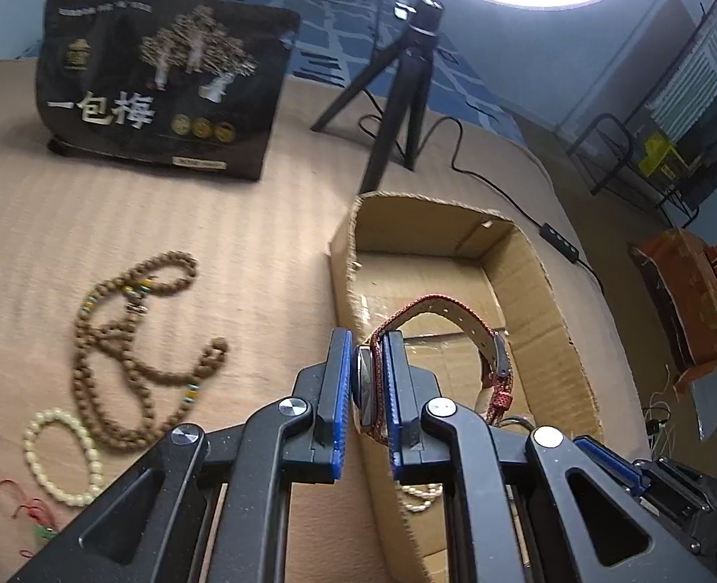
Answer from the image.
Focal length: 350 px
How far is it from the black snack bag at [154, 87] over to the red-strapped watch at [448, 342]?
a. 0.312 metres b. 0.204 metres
a.
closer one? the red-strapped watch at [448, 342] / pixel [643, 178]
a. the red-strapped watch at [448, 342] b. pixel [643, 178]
a.
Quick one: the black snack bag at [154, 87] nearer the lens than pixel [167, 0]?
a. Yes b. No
b.
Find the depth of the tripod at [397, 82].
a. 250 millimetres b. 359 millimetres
a.
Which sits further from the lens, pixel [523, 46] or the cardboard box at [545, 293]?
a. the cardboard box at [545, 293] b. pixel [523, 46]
b.
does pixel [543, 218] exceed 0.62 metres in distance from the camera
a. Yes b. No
b.
